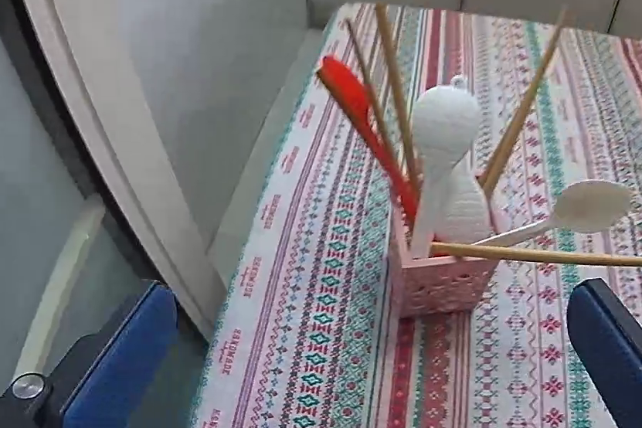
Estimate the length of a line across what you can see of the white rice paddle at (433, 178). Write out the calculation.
Real span ~ 12.3 cm
Endpoints: (417, 259), (452, 86)
Span in pixels = sqrt((452 - 417)**2 + (259 - 86)**2) = 177 px
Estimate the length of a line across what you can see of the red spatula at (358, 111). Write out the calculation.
Real span ~ 12.2 cm
Endpoints: (325, 57), (417, 205)
Span in pixels = sqrt((417 - 325)**2 + (205 - 57)**2) = 174 px
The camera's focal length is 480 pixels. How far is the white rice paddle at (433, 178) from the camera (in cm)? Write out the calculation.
Distance from the camera = focal length * real span / span in pixels = 480 * 12.3 / 177 = 33.4 cm
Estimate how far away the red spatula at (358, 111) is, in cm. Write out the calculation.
Distance from the camera = focal length * real span / span in pixels = 480 * 12.2 / 174 = 33.7 cm
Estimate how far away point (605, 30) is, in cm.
112.8
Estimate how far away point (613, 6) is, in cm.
107.5
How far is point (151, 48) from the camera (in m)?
0.535
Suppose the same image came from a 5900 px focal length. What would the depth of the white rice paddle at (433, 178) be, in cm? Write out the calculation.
Distance from the camera = focal length * real span / span in pixels = 5900 * 12.3 / 177 = 410.0 cm
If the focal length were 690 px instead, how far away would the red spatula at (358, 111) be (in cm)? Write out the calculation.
Distance from the camera = focal length * real span / span in pixels = 690 * 12.2 / 174 = 48.4 cm
